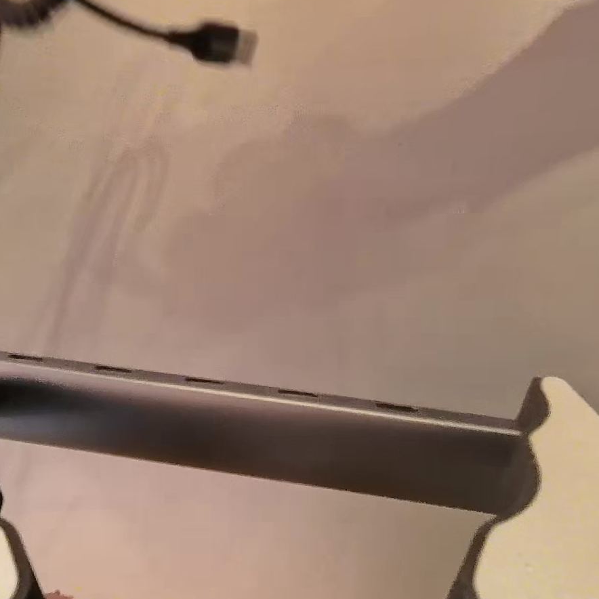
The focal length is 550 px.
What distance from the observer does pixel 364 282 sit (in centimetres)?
24.0

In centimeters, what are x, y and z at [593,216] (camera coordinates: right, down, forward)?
(10.6, -2.6, 22.2)

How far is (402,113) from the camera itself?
0.853 ft

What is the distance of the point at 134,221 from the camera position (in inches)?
11.39

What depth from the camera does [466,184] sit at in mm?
240

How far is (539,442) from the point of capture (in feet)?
0.317

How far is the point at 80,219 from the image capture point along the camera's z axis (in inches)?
11.86

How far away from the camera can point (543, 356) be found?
210 mm

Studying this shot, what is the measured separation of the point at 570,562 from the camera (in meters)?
0.072

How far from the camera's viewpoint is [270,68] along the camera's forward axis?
11.42 inches
